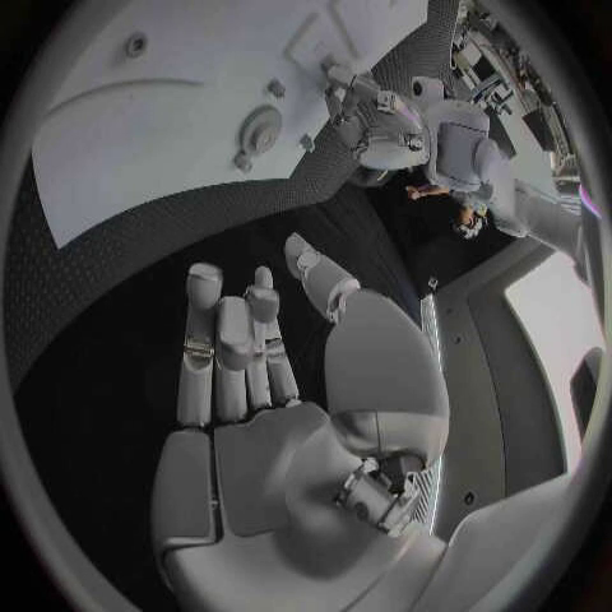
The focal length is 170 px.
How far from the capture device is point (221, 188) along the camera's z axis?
22.8cm

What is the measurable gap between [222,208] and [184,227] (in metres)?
0.076

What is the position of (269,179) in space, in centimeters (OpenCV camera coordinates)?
(-6.4, -20.3, 30.8)

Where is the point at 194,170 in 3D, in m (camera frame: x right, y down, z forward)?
(-0.128, -0.130, 0.159)

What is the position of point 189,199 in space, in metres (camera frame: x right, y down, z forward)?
(-0.155, -0.118, 0.192)

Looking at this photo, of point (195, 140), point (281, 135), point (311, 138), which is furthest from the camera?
point (311, 138)

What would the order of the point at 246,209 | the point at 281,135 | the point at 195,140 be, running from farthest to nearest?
the point at 246,209 > the point at 281,135 > the point at 195,140

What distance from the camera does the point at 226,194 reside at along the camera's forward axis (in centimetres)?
24.9

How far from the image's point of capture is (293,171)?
1.139 ft

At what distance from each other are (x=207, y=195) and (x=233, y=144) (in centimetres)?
7.8

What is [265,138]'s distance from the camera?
176mm

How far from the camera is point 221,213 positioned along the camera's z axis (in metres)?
0.283

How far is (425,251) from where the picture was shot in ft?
8.628

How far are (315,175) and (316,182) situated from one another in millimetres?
59

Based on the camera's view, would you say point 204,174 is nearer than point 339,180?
Yes

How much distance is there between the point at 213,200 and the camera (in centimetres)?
23.8

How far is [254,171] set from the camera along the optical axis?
0.250 meters

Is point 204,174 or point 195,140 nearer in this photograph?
point 195,140

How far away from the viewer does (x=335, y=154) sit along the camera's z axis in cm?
40.9

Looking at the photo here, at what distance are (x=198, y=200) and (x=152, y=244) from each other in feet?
0.282

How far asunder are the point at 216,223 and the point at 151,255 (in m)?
0.132

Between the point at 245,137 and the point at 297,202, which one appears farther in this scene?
the point at 297,202

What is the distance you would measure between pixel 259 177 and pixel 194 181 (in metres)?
0.135
